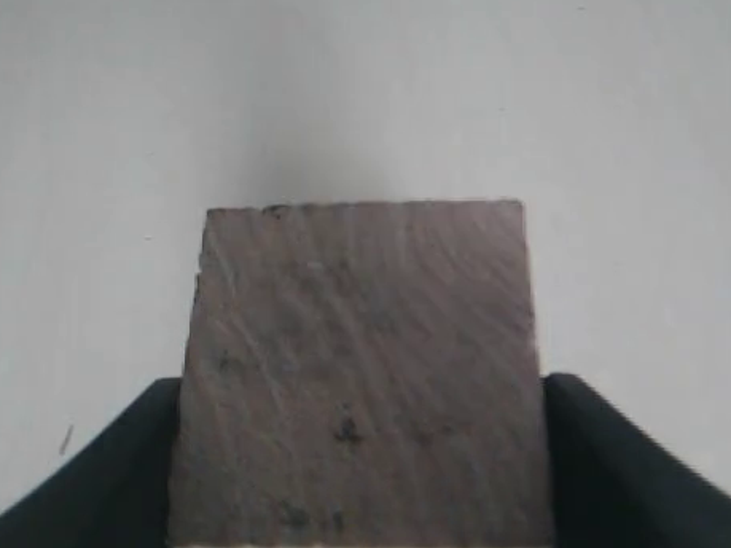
<question>Determine whether pixel [258, 300] or pixel [656, 432] is closer to the camera.</question>
<answer>pixel [258, 300]</answer>
<question>In this photo, does pixel [562, 451] lie less than 5 centimeters from the point the shot was taken from?</question>
<answer>nope</answer>
<question>If you stretched a string from pixel [118, 185] straight to pixel [656, 432], how long would it be?</question>
<answer>approx. 31.7 centimeters</answer>
<question>Distance to pixel [118, 185] exceeds distance to pixel [378, 397] by how much?</question>
<answer>approx. 33.4 centimeters</answer>
<question>What's the depth to pixel [631, 223]?</question>
<answer>approx. 47.5 centimeters</answer>
<question>Pixel [688, 523] — depth?</question>
<answer>approx. 7.9 centimeters</answer>
